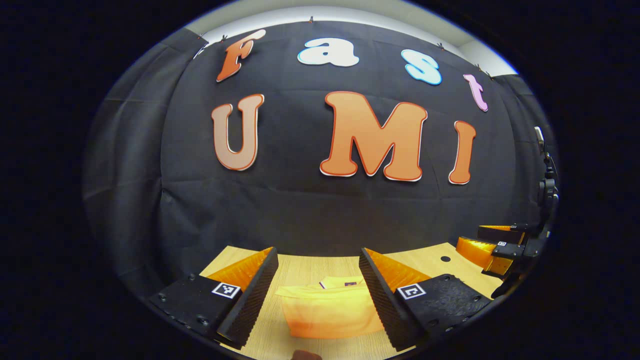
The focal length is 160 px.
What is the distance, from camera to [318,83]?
0.380 metres

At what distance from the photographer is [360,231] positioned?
572 millimetres

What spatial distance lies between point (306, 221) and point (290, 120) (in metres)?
0.377

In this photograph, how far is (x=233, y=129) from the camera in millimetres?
428

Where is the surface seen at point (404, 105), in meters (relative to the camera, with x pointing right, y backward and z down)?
(0.271, -0.386, -0.276)

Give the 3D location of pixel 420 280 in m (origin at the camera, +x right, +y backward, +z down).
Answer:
(0.064, -0.065, 0.069)

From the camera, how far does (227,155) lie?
1.490 feet

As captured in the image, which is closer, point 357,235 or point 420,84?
point 420,84

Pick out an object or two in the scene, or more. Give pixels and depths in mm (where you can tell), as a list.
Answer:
- shirt (327, 310)
- table (320, 265): 555 mm

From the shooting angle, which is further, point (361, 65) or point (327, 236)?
point (327, 236)

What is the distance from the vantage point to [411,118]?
39.1 cm

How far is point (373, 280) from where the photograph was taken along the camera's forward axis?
86mm

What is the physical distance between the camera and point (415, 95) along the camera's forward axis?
36.0 centimetres

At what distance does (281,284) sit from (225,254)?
32.0 cm

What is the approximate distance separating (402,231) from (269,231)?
0.515 m

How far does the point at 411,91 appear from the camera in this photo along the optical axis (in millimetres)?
360

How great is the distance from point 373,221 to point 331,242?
189 mm
